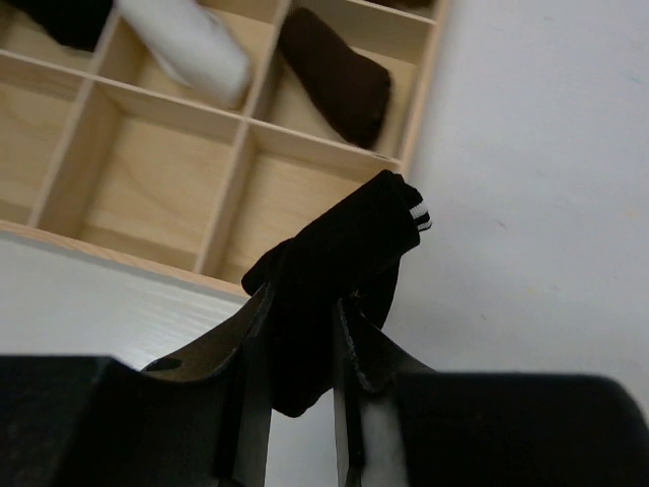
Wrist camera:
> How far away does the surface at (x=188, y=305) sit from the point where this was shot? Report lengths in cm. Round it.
29 cm
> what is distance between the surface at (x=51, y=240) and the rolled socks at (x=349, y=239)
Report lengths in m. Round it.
0.21 m
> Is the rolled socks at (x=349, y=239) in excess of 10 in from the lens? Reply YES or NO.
NO
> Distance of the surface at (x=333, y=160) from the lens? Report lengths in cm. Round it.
29 cm
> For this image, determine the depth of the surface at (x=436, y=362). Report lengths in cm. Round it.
29 cm
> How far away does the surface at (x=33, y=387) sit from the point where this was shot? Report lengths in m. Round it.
0.03 m
